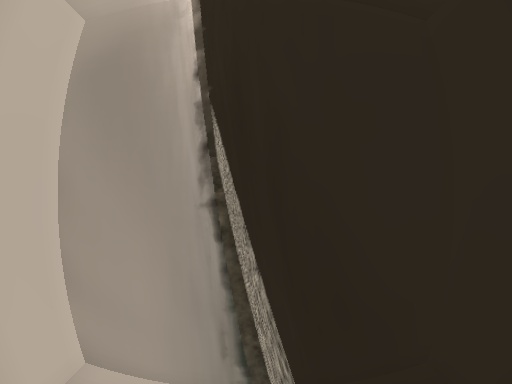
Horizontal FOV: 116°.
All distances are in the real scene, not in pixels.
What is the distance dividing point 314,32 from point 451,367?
191 millimetres

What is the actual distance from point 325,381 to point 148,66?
32.2 cm

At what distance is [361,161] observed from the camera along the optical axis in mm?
121

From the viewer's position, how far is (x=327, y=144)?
0.16m

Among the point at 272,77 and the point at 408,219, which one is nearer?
the point at 408,219

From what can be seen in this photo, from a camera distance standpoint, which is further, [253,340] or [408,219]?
[253,340]

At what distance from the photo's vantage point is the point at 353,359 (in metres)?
0.15

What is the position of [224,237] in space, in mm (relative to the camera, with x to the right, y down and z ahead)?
(-265, 383, 2090)

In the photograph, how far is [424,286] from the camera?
0.271ft

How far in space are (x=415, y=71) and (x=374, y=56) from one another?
2.6cm

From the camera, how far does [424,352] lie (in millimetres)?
79

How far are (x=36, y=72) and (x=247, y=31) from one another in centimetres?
36.1

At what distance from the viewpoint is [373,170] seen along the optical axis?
0.11 metres

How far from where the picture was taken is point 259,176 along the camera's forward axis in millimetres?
422

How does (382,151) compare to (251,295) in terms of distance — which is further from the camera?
(251,295)

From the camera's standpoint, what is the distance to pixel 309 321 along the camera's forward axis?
0.26m

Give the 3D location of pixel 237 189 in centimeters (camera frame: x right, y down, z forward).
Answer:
(-6.7, -0.9, 91.0)

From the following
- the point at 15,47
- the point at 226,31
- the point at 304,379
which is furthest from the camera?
the point at 226,31

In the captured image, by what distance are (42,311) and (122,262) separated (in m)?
0.03

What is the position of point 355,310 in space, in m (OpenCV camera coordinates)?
(0.066, 0.079, 0.146)

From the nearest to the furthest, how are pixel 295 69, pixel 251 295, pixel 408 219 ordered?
pixel 408 219 → pixel 295 69 → pixel 251 295

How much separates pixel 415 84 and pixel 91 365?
0.12m

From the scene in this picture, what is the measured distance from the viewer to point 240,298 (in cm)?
157.4
